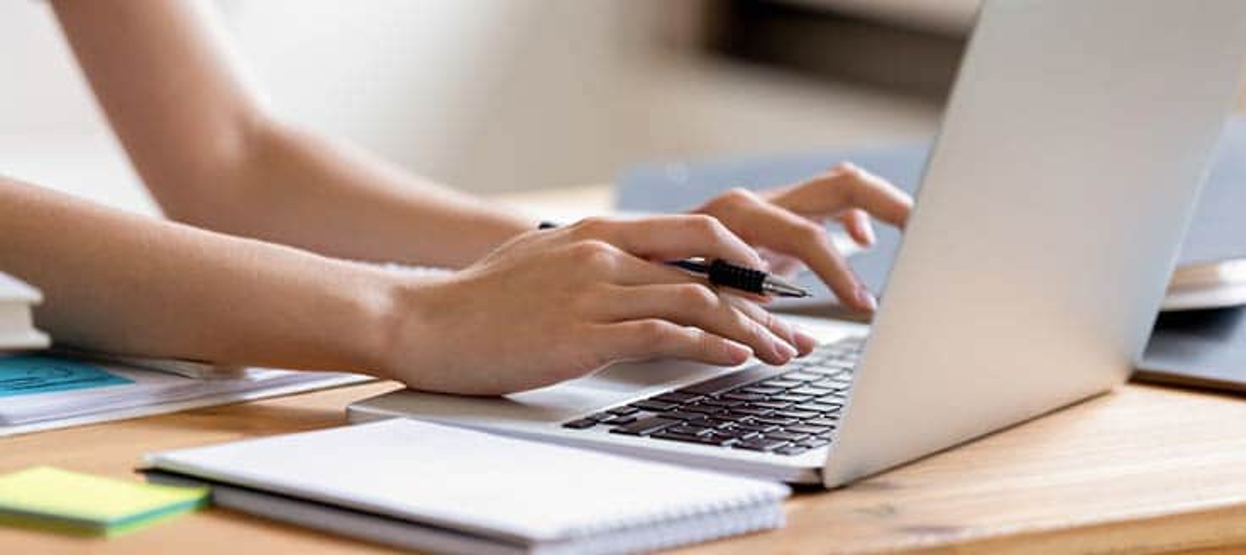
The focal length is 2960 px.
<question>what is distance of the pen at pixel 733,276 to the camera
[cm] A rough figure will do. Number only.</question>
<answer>114</answer>
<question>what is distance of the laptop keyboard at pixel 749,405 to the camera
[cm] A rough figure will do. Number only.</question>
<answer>112</answer>
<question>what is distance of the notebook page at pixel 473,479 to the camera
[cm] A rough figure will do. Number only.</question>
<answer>99</answer>
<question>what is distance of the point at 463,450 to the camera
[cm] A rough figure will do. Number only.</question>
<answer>103</answer>
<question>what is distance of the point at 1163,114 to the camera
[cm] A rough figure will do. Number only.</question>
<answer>115</answer>
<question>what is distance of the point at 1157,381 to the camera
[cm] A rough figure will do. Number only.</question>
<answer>124</answer>
